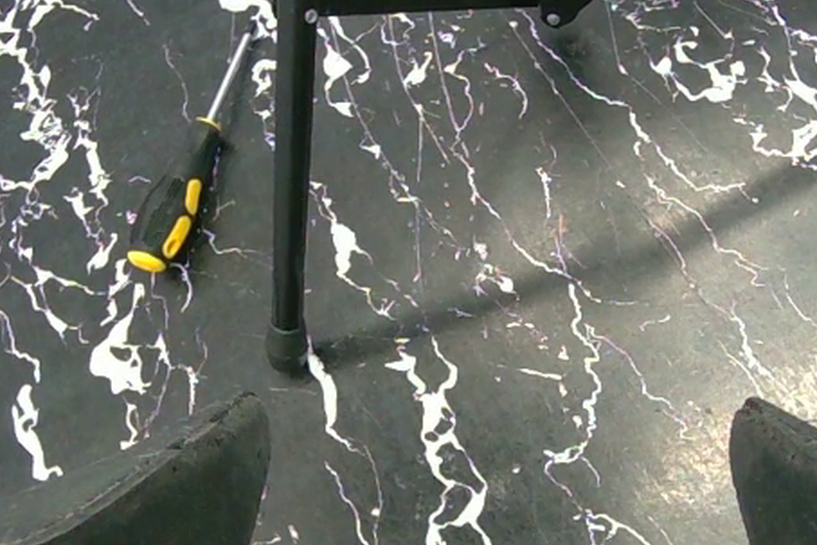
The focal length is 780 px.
Using a depth slice that isolates whichever of the tall black tripod near (308, 0) and the yellow-and-black screwdriver near (166, 222) is nearer, would the slice exclude the yellow-and-black screwdriver near (166, 222)?
(a) no
(b) yes
b

From the camera's view, which side of the gripper, left or right, is the same side the yellow-and-black screwdriver near (166, 222) is on?
(a) right
(b) left
b

If the yellow-and-black screwdriver near (166, 222) must leave the photo by the nearest side, which way does it travel, right or left?
(a) right
(b) left
b

From the wrist camera's view, if the gripper slides right, is it moving toward or away from the tall black tripod near (308, 0)?
(a) away from
(b) toward
a

